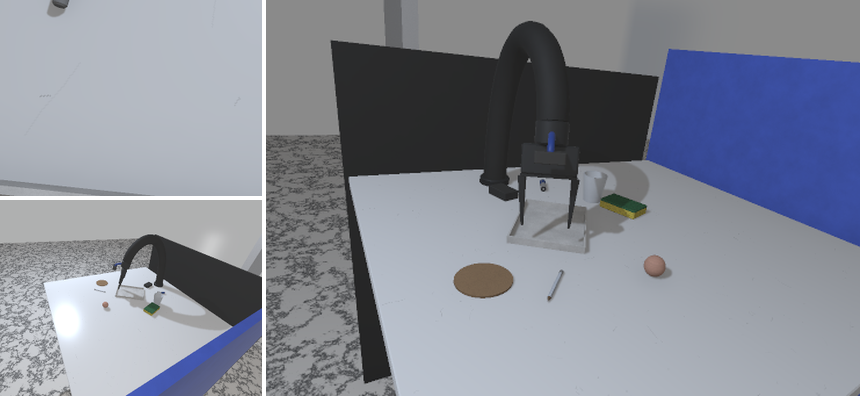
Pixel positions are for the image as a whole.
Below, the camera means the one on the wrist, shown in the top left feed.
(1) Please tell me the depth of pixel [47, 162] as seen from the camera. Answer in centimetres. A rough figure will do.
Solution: approximately 19 cm
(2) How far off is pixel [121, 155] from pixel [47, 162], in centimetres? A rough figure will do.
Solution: approximately 4 cm
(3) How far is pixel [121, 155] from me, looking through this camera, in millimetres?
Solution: approximately 192 mm
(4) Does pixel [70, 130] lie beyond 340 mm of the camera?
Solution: no
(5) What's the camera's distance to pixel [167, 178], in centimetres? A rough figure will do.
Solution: approximately 19 cm
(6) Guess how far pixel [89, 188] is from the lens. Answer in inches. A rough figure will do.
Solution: approximately 8 in
